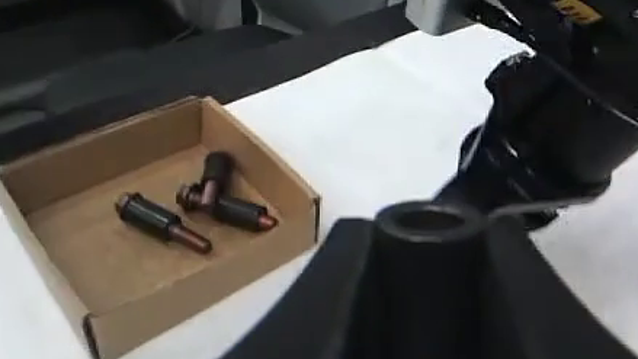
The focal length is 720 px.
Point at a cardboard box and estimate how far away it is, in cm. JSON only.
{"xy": [125, 285], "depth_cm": 43.8}
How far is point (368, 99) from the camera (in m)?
0.631
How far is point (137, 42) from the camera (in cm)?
200.7
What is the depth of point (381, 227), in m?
0.104
